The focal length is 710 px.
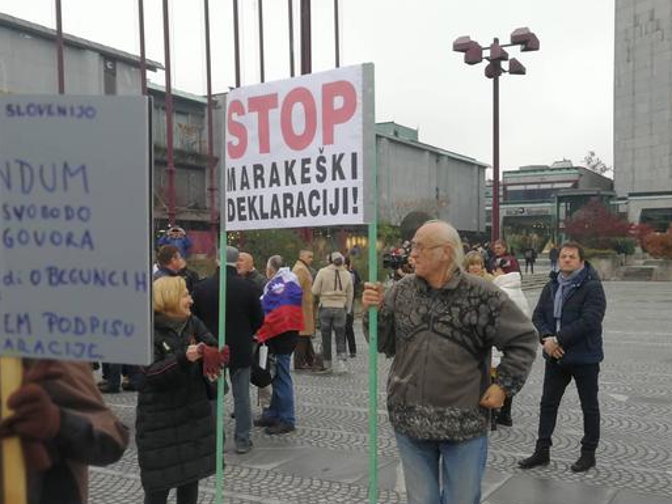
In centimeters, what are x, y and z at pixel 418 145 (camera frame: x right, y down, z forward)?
(813, -1042, 7001)

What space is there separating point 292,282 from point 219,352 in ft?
13.1

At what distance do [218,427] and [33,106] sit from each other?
2.53 m

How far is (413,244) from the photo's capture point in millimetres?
3508

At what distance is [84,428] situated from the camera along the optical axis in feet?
6.81

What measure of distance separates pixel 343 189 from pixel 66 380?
189 centimetres

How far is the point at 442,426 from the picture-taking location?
10.6ft

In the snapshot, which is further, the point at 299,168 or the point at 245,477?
the point at 245,477

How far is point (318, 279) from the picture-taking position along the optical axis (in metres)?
11.0

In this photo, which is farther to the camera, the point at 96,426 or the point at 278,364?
the point at 278,364

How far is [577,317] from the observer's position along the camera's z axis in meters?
5.62

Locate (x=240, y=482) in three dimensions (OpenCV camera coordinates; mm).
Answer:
(-752, 1821, 5650)

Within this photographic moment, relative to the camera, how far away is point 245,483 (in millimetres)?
5608

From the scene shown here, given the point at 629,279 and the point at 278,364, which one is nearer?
the point at 278,364

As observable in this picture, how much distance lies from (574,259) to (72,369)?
175 inches

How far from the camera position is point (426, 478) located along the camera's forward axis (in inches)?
131

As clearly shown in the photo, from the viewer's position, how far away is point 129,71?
138 ft

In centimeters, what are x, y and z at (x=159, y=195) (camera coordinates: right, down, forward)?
(-987, -314, 4077)

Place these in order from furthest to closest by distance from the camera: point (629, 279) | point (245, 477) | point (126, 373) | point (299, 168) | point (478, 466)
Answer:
point (629, 279)
point (126, 373)
point (245, 477)
point (299, 168)
point (478, 466)

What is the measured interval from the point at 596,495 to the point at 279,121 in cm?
349

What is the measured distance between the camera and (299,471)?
5.86 meters

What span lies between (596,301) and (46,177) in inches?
180

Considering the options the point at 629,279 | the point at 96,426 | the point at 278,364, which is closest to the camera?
the point at 96,426
